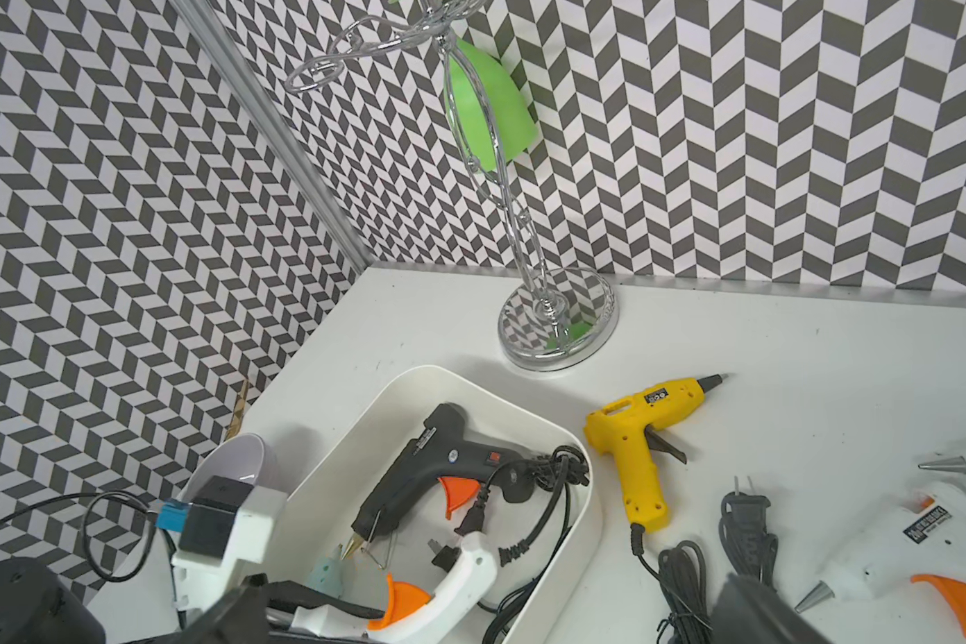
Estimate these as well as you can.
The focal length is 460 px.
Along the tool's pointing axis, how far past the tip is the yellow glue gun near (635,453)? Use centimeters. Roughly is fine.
25
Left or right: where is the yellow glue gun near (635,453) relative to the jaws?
right
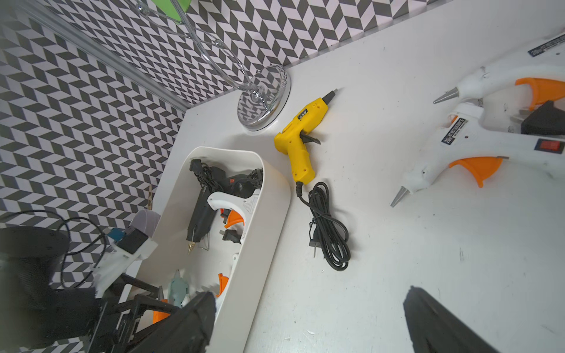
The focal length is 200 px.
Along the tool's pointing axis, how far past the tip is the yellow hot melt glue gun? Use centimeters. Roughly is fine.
24
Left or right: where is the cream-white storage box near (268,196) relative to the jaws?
left
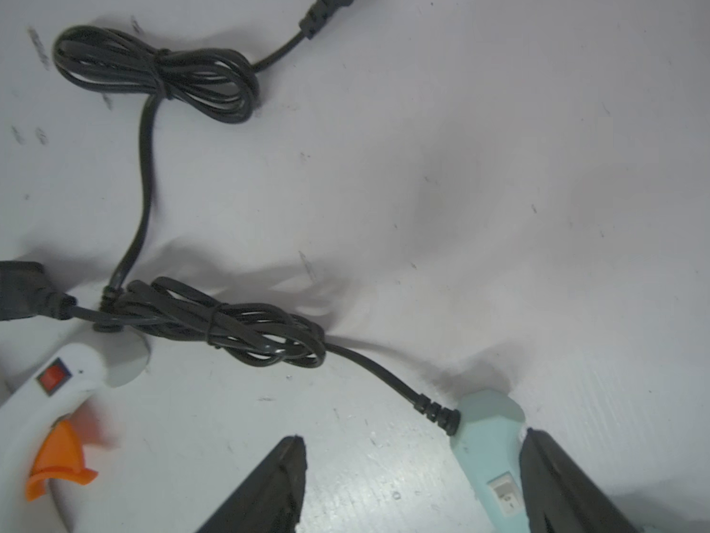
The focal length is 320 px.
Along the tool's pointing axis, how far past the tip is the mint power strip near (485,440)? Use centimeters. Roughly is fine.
3
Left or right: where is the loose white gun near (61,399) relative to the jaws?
left
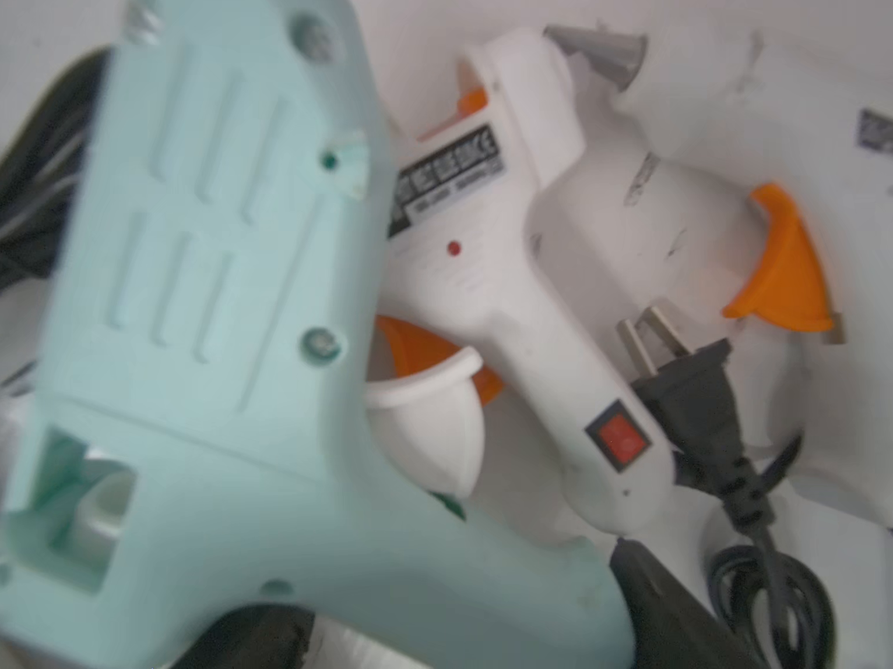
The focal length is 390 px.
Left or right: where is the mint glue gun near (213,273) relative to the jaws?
left
